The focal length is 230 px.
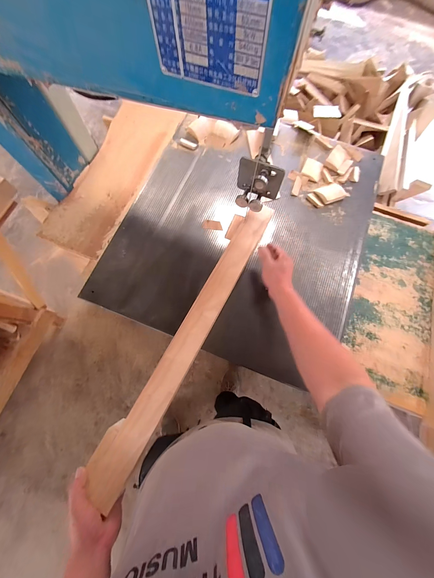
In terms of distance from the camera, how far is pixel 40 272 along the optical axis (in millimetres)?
1554

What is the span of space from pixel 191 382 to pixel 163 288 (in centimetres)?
96.7

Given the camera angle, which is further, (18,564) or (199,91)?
(18,564)

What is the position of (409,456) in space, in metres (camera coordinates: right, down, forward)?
(0.192, 0.167, 0.227)

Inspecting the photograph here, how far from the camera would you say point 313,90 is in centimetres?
103.2

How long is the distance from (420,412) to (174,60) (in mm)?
938

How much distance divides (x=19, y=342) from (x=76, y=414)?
1.664 ft

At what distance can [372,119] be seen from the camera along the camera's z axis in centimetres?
100.4

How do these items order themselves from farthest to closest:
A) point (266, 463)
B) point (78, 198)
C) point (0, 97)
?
point (78, 198), point (0, 97), point (266, 463)

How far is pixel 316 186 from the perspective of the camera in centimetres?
69.9

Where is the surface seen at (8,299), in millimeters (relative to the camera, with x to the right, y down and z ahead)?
(-947, 48, 1034)

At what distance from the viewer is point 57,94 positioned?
0.552 meters

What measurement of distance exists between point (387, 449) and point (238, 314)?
1.198 ft

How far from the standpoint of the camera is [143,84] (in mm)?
289

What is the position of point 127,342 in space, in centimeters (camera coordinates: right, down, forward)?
(-55.7, 33.3, 141.0)

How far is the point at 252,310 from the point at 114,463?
16.63 inches

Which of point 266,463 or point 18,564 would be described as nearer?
point 266,463

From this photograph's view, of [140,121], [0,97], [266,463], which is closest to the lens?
[266,463]

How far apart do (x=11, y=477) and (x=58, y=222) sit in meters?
1.457

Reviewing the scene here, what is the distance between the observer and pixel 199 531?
23.8 centimetres

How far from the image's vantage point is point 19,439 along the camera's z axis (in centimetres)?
123.1

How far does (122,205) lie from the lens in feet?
2.189

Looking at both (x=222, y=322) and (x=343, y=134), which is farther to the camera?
(x=343, y=134)
